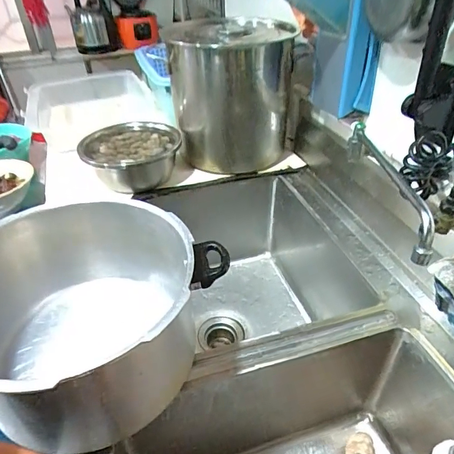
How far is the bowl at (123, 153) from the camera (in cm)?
90.1
